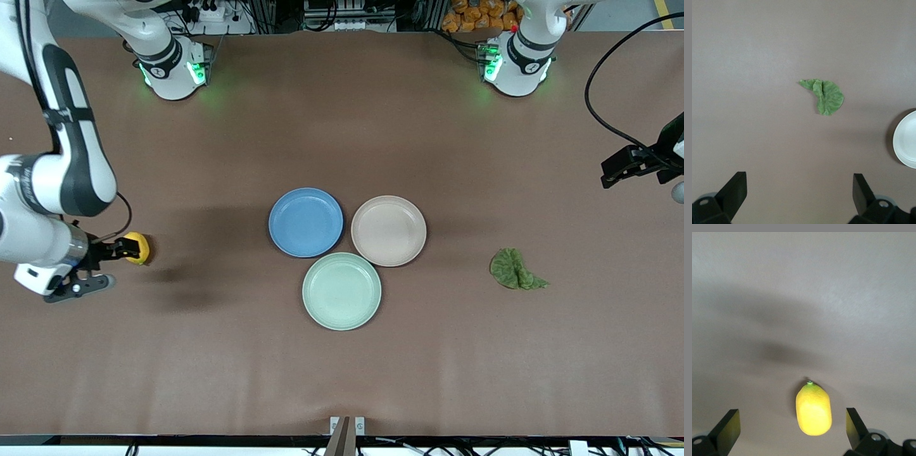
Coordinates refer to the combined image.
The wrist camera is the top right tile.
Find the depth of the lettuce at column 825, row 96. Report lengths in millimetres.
The photo places the lettuce at column 825, row 96 at a depth of 560 millimeters.
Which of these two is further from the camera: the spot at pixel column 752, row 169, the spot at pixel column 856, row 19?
In this photo, of the spot at pixel column 752, row 169 and the spot at pixel column 856, row 19, the more distant one is the spot at pixel column 752, row 169.
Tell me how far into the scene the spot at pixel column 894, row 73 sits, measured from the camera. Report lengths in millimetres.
The range from the camera to the spot at pixel column 894, row 73 is 542 millimeters.
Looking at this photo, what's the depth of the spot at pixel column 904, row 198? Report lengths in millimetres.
Relative to the camera, the spot at pixel column 904, row 198 sits at a depth of 604 millimeters.
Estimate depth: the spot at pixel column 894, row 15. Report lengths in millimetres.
From where the picture was taken, the spot at pixel column 894, row 15 is about 518 millimeters away.
